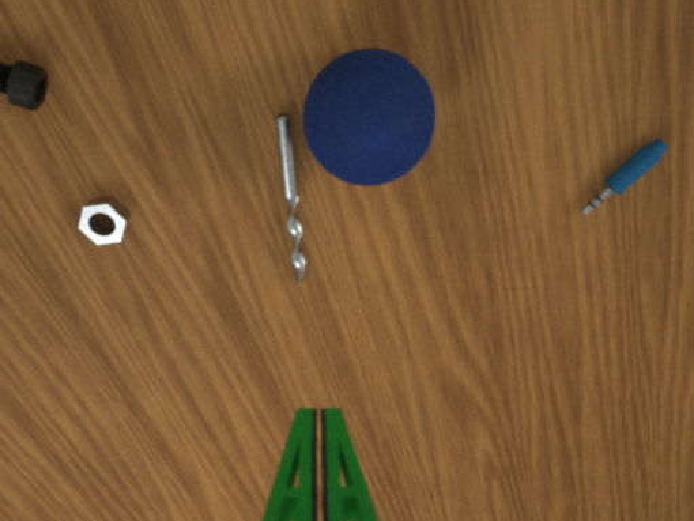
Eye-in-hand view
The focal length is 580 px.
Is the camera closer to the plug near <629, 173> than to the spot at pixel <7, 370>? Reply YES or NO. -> YES.
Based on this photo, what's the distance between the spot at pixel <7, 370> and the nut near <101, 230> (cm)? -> Approx. 9.5 cm.
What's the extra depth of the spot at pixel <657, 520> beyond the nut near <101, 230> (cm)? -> Approx. 12.2 cm.
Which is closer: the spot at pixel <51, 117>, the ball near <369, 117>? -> The ball near <369, 117>.
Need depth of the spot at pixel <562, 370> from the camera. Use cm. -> Approx. 28.6 cm.
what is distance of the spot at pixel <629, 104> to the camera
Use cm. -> Approx. 22.2 cm.
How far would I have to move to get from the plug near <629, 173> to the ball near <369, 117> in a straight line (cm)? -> Approx. 11.5 cm.
